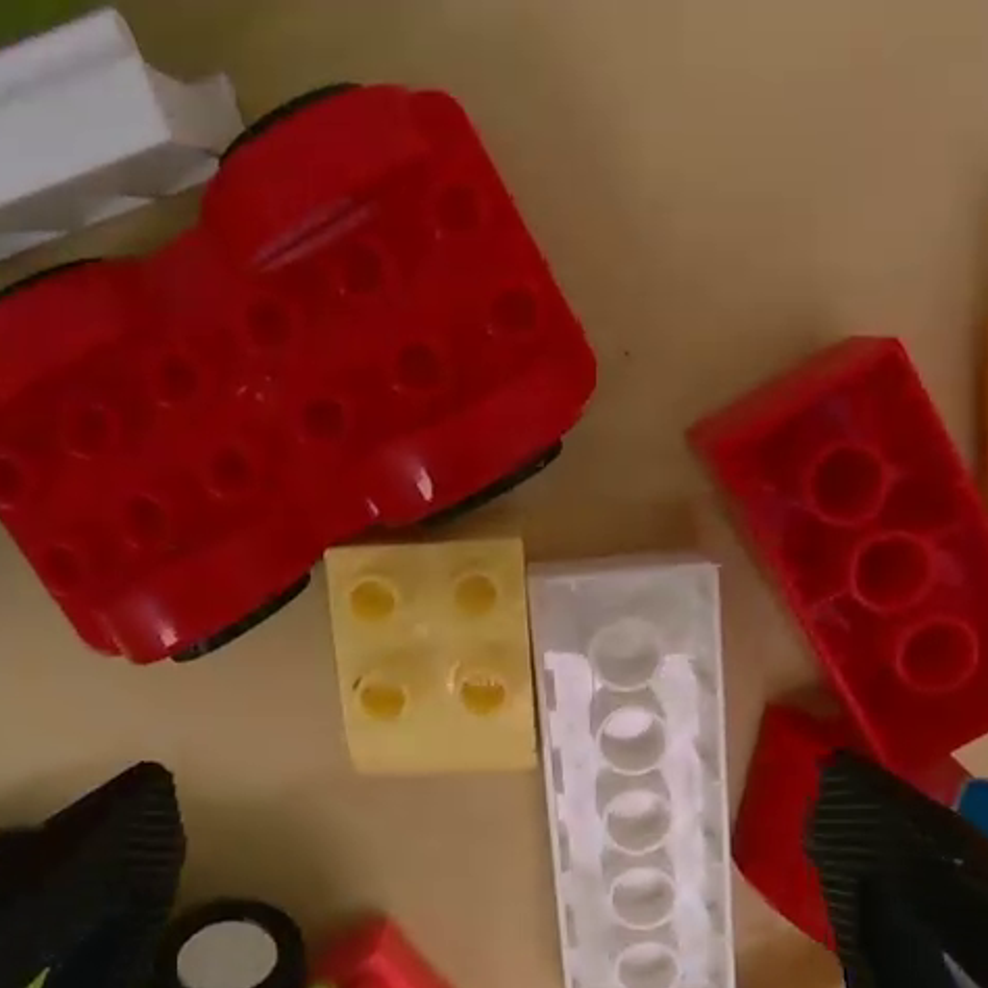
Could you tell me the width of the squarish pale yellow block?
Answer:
32mm
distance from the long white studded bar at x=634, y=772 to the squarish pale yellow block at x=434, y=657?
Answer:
41mm
